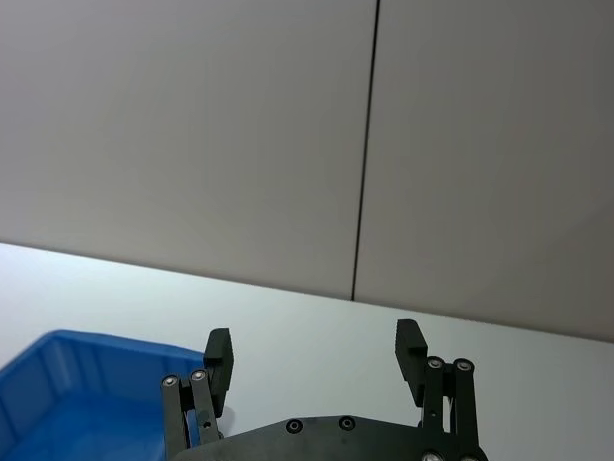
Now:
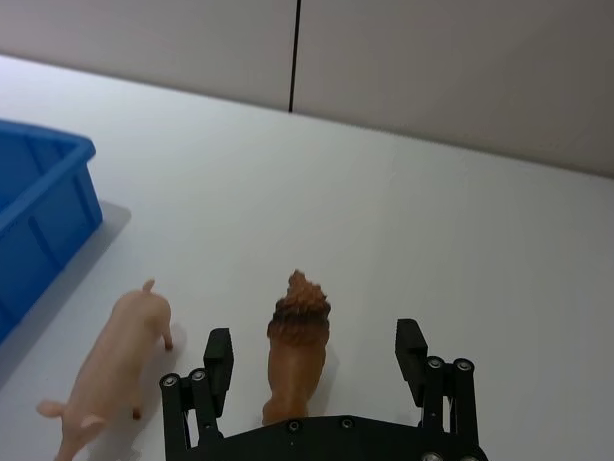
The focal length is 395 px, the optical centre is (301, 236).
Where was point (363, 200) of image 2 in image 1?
hidden
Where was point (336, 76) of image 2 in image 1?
[391, 271]
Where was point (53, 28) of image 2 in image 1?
[157, 241]
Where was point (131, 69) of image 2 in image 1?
[215, 269]
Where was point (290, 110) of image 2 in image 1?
[352, 298]
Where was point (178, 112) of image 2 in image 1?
[258, 307]
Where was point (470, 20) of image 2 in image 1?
[501, 229]
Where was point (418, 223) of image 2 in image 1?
[491, 412]
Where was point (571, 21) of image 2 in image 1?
[585, 228]
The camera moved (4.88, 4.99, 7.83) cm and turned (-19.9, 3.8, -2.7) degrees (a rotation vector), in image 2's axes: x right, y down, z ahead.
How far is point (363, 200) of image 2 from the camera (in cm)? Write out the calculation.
Same point in image 1: hidden, so can't triangulate
Depth ~ 37.5 cm
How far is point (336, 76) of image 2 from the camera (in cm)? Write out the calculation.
Same point in image 1: (391, 271)
Lens distortion: small
Corrected for the turn = (391, 271) rotated by (19.9, -3.8, 2.7) degrees = (367, 136)
Disparity in y = 136 - 76 = 60 px
Pixels from centre = 136 - 236 = -100 px
Depth = (focal length * move down - pixels from centre * move ahead) / disparity = (395 * 4.99 - (-100) * 7.83) / 60 = (1971.05 - (-783)) / 60 = 2754.05 / 60 = 45.9 cm
